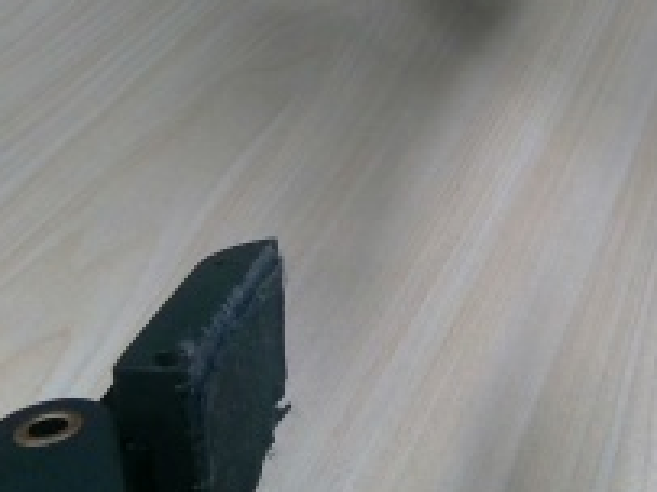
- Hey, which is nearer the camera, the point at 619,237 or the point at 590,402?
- the point at 590,402
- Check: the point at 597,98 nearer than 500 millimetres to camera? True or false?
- true
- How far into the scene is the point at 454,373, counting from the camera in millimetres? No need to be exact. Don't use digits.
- one hundred ninety-two millimetres
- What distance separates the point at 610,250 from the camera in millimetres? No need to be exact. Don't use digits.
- two hundred eleven millimetres
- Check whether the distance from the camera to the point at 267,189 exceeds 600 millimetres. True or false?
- false
